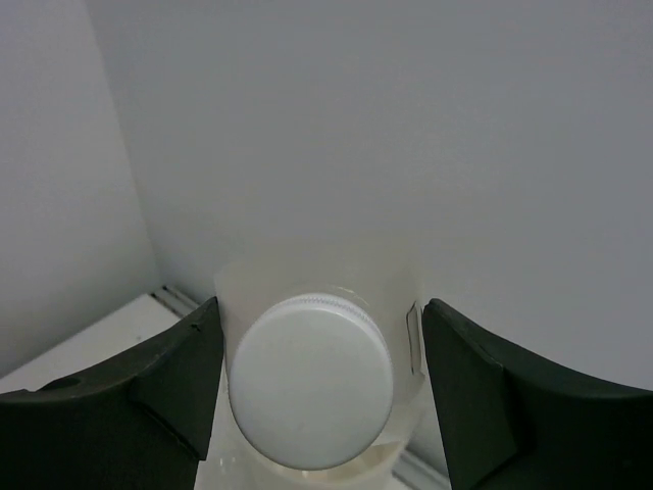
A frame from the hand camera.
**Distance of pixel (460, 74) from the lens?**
Roughly 35.4 centimeters.

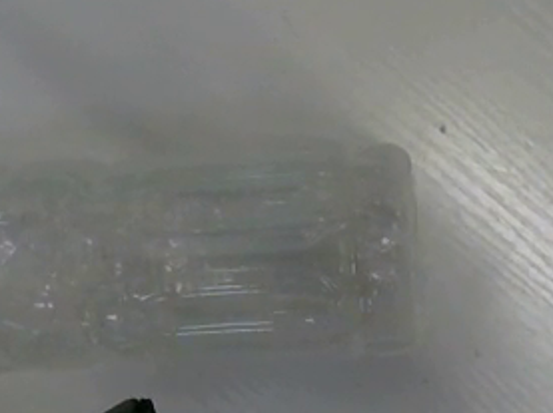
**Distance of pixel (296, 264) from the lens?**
Roughly 26.8 centimeters.

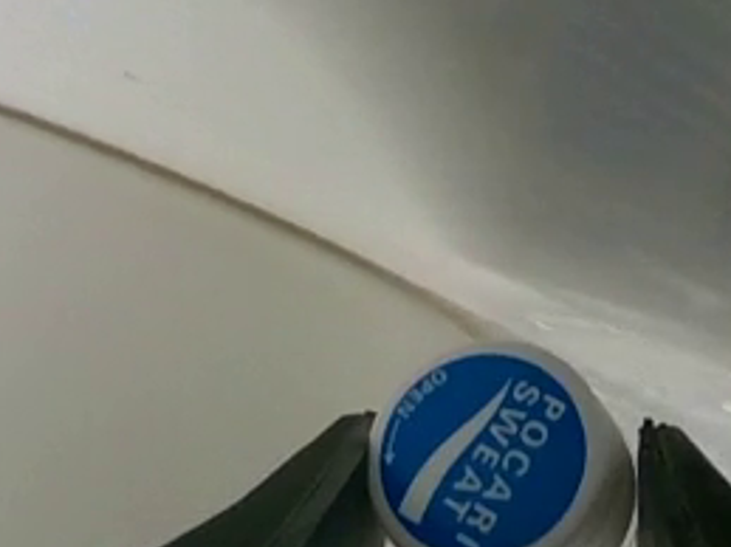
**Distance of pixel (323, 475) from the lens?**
Roughly 12.3 centimeters.

